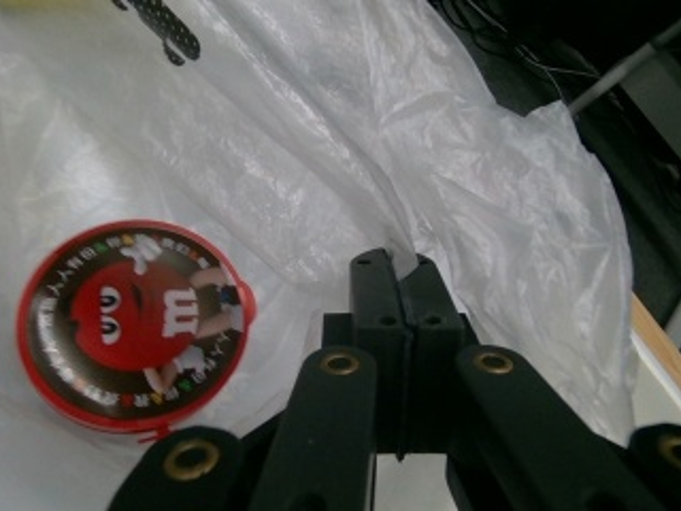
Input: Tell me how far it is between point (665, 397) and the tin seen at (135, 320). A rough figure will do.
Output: 24 centimetres
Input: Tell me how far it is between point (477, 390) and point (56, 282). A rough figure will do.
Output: 12 centimetres
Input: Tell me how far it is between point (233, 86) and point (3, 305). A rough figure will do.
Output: 13 centimetres
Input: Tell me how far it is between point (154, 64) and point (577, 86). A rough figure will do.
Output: 180 centimetres
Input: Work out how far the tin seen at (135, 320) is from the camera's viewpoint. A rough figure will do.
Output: 14 centimetres
